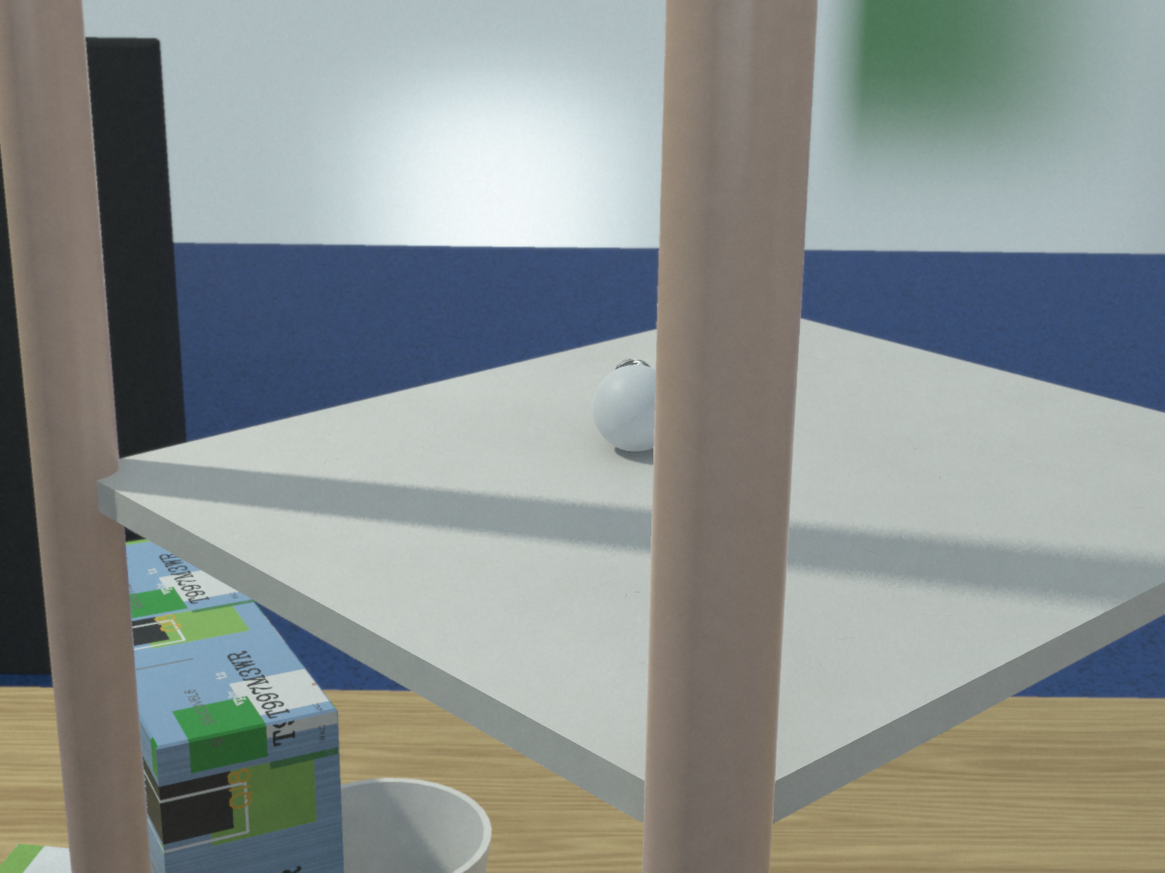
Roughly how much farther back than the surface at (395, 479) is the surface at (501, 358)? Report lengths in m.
3.462
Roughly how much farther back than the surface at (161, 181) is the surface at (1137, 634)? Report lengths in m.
0.356
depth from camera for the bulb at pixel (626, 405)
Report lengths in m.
0.430
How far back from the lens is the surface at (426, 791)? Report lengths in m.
0.724
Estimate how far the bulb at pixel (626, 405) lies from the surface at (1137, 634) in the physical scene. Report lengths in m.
2.289
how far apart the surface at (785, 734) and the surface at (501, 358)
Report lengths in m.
3.595
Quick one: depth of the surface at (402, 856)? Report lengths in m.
0.732
